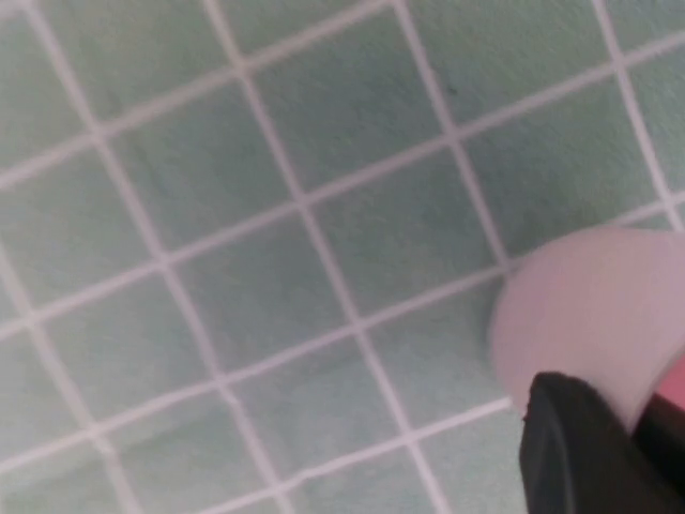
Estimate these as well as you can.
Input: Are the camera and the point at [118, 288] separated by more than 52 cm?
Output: no
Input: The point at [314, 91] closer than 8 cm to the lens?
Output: no
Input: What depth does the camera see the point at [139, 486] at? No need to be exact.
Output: 23 cm
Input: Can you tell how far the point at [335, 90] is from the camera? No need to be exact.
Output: 20 cm
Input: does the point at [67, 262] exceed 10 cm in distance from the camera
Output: yes
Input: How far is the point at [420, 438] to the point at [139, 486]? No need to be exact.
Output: 10 cm
